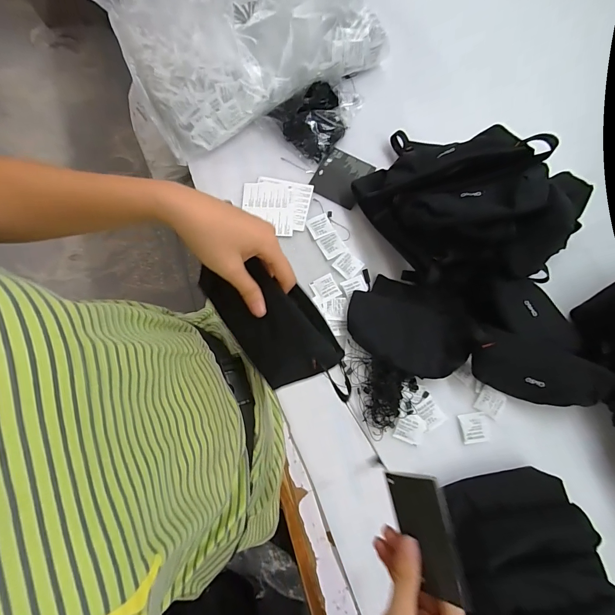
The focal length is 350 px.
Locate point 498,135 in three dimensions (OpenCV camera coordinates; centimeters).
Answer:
(27.5, -24.8, 49.8)

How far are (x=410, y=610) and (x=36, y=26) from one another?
2362 millimetres

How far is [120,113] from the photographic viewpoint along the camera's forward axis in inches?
63.10

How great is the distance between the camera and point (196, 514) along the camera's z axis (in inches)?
10.04

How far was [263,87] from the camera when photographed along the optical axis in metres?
0.585

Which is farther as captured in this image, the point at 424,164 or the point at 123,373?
the point at 424,164

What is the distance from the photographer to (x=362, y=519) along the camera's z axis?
0.487 meters

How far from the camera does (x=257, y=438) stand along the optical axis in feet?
1.233

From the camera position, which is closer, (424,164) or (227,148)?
(424,164)

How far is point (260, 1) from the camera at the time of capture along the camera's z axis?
619 millimetres

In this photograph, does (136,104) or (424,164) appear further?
(136,104)

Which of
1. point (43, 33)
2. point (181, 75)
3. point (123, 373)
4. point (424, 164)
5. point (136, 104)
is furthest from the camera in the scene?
point (43, 33)

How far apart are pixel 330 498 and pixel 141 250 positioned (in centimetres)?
120.3

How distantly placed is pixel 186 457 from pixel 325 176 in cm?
50.9

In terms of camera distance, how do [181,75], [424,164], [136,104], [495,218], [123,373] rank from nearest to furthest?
[123,373], [495,218], [424,164], [181,75], [136,104]

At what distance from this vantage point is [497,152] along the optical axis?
478 millimetres

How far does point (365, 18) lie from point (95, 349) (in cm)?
72.3

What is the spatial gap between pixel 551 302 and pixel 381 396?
311mm

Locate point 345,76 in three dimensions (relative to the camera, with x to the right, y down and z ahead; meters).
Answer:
(0.074, -0.444, 0.664)

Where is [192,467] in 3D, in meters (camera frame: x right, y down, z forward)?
(-0.090, 0.125, 0.270)

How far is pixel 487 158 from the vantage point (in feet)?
1.578

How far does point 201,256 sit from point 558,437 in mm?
567

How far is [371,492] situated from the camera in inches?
19.49
